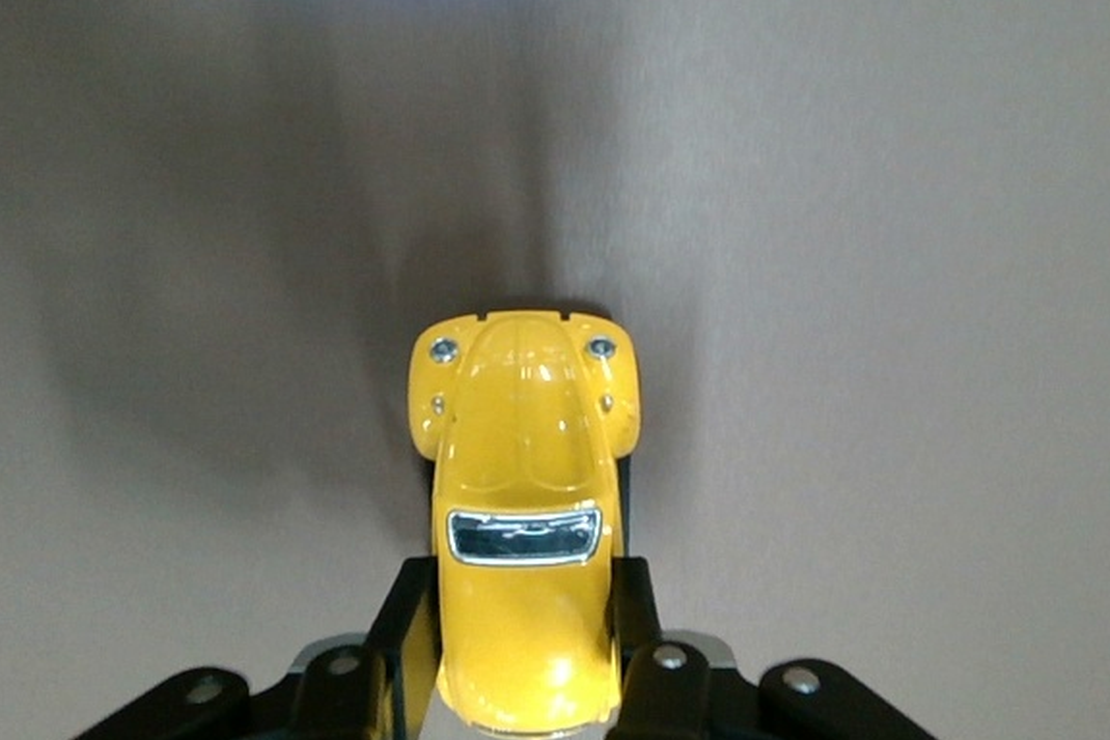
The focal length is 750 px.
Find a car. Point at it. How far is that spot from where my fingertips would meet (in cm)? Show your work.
Where the fingertips would meet: pixel (527, 594), depth ≈ 16.4 cm
Car: pixel (522, 503), depth ≈ 13.7 cm
Forward = object depth - fingertip depth = 13.7 - 16.4 = -2.7 cm
Right of the fingertips ≈ 0.1 cm
Down from the fingertips ≈ -2.7 cm
Distance = √(forward² + right² + down²) = √((-2.7)² + 0.1² + (-2.7)²) = 3.8 cm
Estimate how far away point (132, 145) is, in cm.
14.0
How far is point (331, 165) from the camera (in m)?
0.14
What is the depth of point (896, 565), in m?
0.19
